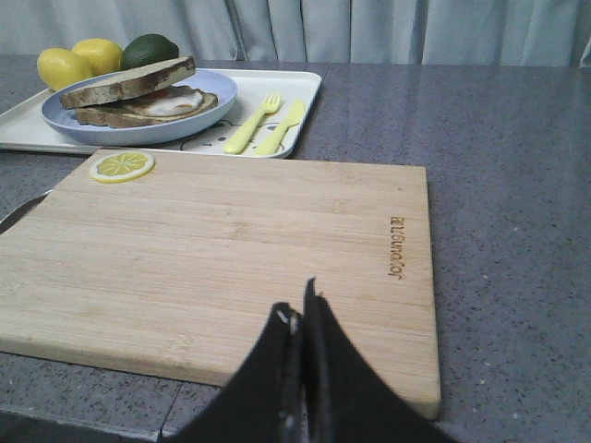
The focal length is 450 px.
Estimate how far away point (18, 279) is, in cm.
31.4
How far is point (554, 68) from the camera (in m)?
0.673
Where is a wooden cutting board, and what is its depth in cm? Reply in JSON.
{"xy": [154, 274], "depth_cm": 31.3}
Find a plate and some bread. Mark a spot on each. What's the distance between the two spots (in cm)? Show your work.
Plate: at (208, 80), depth ≈ 62.4 cm
Bread: at (136, 82), depth ≈ 47.8 cm
Difference across the image ≈ 6.5 cm
Depth difference = 62.4 − 47.8 = 14.6 cm
Straight-line distance = √(difference across the image² + depth difference²) = √(6.5² + 14.6²) = 16.0 cm
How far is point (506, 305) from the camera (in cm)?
29.9
